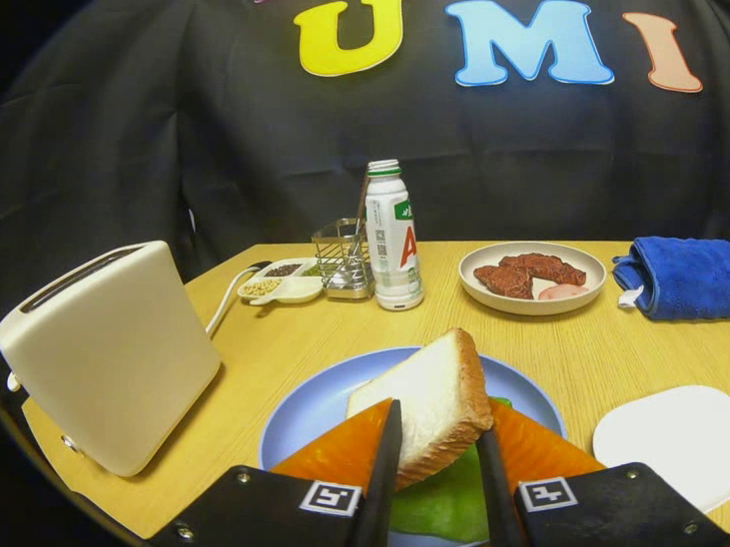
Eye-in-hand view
Can you see whether pixel (648,121) or the round blue plate at (305,409) is farther from the camera?
Answer: Pixel (648,121).
Estimate the true distance between pixel (606,425) and the round blue plate at (305,409).
Answer: 22.6 cm.
distance pixel (242,377) and pixel (648,121)
Answer: 91.0 cm.
Please report the distance between the lens and pixel (242,377).
Answer: 30.5 cm.
Looking at this photo, is pixel (572,346) or pixel (444,33) farther from where the picture was taken?
Answer: Pixel (444,33).
Which has the larger distance to the camera, pixel (257,87) or pixel (606,425)?
Answer: Pixel (257,87).
